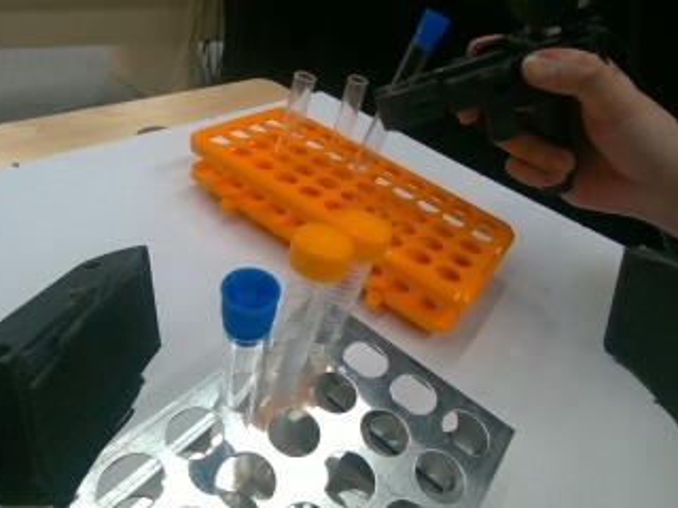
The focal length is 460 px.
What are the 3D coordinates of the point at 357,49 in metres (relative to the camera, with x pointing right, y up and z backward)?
(0.050, 0.570, -1.280)

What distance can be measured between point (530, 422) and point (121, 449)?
0.236 metres

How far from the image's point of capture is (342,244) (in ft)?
0.507

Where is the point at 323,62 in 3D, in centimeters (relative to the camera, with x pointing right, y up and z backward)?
(-4.7, 57.2, -136.9)

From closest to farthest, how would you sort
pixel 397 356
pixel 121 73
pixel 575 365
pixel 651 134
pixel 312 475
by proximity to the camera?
1. pixel 312 475
2. pixel 397 356
3. pixel 651 134
4. pixel 575 365
5. pixel 121 73

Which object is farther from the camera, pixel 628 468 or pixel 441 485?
pixel 628 468

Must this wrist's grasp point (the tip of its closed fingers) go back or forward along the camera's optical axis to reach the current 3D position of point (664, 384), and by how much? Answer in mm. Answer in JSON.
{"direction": "back", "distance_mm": 32}

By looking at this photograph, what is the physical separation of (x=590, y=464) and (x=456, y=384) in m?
0.085

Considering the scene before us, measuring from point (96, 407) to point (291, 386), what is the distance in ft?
0.349

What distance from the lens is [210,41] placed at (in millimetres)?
1712

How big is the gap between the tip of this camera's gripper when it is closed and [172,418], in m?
0.091

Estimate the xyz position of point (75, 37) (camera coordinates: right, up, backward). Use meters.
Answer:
(-0.831, 0.685, -1.427)

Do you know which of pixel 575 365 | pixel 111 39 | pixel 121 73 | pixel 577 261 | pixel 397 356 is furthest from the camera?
pixel 121 73

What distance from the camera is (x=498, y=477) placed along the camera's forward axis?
24.7cm

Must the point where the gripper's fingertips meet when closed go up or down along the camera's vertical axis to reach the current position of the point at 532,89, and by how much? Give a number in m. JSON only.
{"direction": "up", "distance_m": 0.101}

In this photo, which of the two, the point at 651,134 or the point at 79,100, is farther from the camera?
the point at 79,100

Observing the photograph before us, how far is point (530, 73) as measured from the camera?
10.31 inches

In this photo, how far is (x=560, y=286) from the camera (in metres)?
0.403

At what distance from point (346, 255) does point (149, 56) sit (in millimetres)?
2042

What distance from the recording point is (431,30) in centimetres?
28.2

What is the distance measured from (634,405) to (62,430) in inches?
13.89

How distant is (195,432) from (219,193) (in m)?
0.237

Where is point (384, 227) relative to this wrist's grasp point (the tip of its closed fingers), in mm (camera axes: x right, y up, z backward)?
(9, 12, -61)

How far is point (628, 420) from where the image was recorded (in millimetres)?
300

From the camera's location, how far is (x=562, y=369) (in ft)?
1.061

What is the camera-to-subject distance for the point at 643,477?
0.878 ft

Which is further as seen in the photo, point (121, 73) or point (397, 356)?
point (121, 73)
